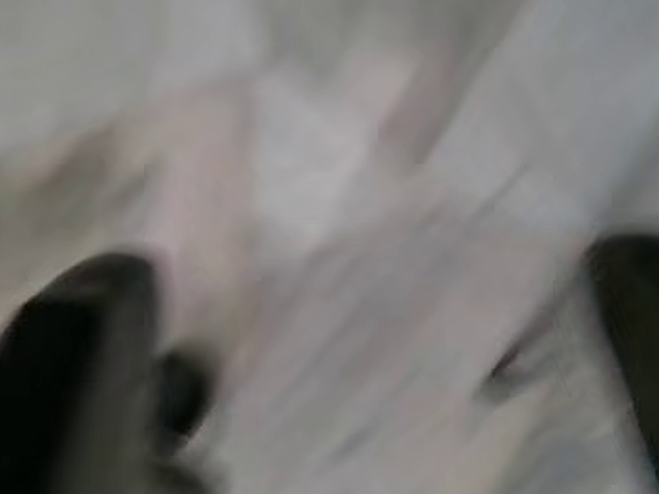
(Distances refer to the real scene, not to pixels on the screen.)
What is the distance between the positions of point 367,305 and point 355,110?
0.550ft

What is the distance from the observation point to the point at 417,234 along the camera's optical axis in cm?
64.4

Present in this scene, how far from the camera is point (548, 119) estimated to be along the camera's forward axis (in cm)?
65.2

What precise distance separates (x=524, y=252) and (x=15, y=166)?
442 millimetres

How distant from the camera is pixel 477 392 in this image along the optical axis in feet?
2.169

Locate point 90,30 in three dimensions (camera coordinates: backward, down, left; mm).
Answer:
(-594, -180, 199)

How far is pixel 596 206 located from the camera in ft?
2.173

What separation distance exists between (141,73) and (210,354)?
0.246 metres

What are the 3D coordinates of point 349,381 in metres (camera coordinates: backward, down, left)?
(-0.647, 0.118, -0.016)

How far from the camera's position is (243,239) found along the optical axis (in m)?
0.627

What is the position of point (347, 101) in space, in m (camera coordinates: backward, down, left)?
(-0.627, -0.124, -0.014)

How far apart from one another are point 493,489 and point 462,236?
229mm

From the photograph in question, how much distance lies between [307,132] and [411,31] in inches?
4.79

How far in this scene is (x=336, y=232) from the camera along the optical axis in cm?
63.5

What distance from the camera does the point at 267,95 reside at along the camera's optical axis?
61.8cm

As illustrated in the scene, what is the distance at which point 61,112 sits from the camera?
1.959ft

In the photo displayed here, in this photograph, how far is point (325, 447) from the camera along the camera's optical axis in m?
0.650

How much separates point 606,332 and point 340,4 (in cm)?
56.6
